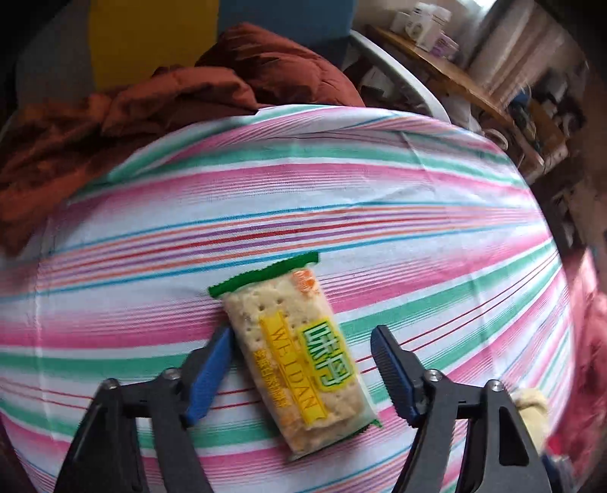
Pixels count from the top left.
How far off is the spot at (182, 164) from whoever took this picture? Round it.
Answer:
Roughly 15 cm.
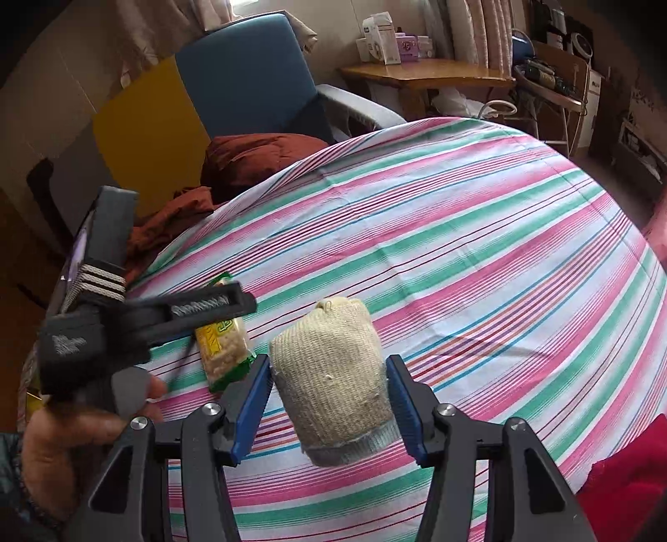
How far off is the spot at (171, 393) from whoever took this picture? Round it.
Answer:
Roughly 20 cm.
